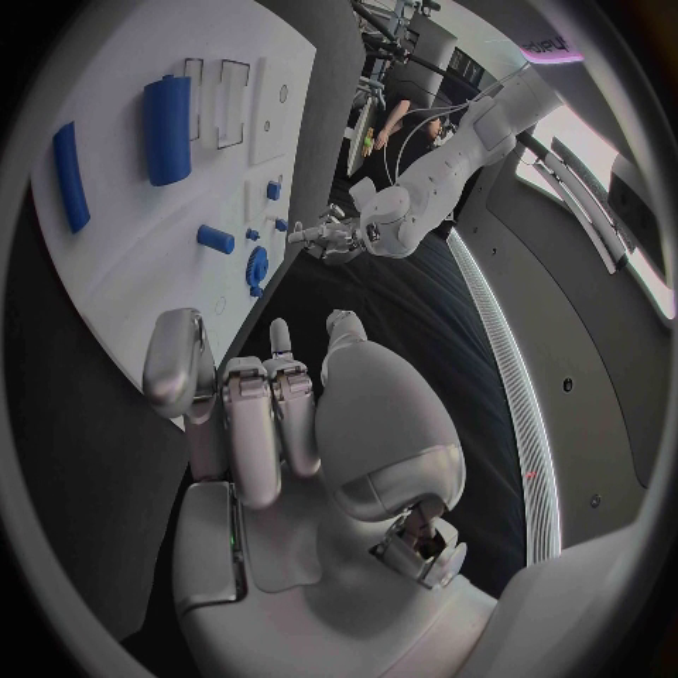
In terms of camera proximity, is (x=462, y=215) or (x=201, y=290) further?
(x=462, y=215)

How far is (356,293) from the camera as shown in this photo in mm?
1045

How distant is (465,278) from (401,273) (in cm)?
131.5

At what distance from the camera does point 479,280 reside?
5.713ft

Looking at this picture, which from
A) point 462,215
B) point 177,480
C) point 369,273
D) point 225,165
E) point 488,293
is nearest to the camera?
point 225,165

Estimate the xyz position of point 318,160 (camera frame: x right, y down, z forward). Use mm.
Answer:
(-38, -378, 423)

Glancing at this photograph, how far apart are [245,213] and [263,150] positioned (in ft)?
0.241

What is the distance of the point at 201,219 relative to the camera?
0.143 metres

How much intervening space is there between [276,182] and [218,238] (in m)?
0.166

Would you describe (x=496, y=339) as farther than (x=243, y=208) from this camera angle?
Yes

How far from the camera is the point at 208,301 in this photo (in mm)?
200

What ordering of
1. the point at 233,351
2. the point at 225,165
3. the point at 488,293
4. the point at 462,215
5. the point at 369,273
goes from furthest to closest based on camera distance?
the point at 462,215, the point at 488,293, the point at 369,273, the point at 233,351, the point at 225,165

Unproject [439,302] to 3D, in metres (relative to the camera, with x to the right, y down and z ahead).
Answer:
(0.855, -0.223, 1.374)

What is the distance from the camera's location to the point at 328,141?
426mm

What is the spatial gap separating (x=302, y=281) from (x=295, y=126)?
0.720 m

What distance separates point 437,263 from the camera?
1901 millimetres

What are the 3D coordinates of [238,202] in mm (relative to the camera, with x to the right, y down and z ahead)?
(-118, -135, 198)

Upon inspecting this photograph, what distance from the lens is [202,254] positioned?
16.1 cm

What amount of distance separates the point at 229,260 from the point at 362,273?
1043mm

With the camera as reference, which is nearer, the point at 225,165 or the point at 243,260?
the point at 225,165

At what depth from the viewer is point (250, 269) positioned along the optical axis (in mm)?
280

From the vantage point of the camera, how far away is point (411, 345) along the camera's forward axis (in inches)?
38.19

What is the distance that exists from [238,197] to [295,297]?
68.6 centimetres
